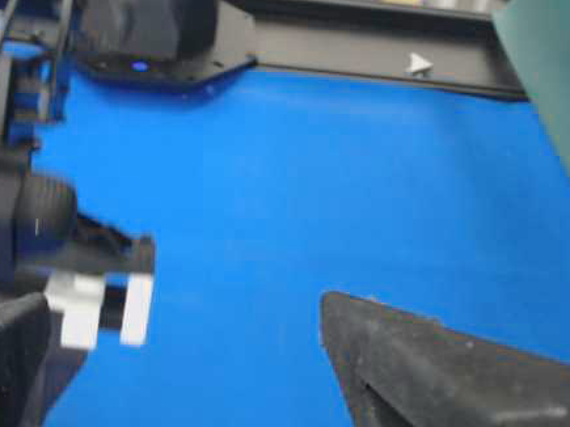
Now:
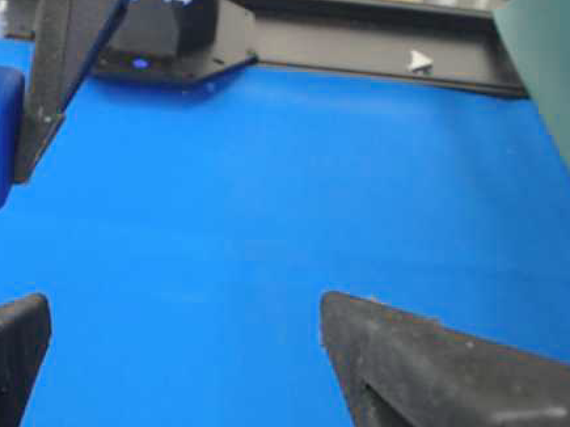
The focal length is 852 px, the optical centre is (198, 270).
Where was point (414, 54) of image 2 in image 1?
[413, 57]
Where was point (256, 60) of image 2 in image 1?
[255, 63]
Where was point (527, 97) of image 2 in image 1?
[526, 99]
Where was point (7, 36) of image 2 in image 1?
[6, 38]
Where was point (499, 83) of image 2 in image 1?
[499, 85]
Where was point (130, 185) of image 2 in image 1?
[129, 186]
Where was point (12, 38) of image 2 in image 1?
[11, 41]
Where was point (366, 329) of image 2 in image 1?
on the gripper
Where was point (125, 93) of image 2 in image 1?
[124, 95]
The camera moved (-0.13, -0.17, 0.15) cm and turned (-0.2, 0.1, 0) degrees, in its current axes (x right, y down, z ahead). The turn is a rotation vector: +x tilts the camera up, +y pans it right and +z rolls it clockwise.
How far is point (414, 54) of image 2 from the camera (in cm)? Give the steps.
In image 1: (413, 57)
Lens distortion: small
Without the rotation = (413, 57) rotated by (0.2, -0.1, 0) degrees = (412, 54)
Disparity in x = 412 - 414 = -2 px, too small to triangulate
Depth ≈ 82.1 cm
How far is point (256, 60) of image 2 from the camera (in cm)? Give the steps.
In image 1: (255, 63)
Lens distortion: small
Without the rotation = (255, 63) rotated by (0.2, -0.1, 0) degrees = (254, 60)
Disparity in x = 254 - 256 = -2 px, too small to triangulate
Depth ≈ 75.8 cm
